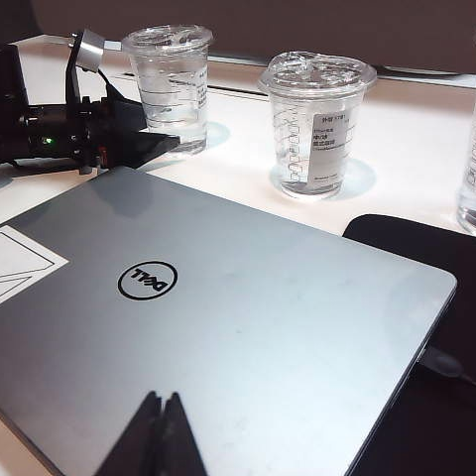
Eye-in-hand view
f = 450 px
Find the depth of the cup at pixel 168,55. Give it in millimetres. Answer: 436 mm
Does the extended centerline of the gripper come within 20 mm of the cup at pixel 168,55? Reply YES or NO. Answer: NO
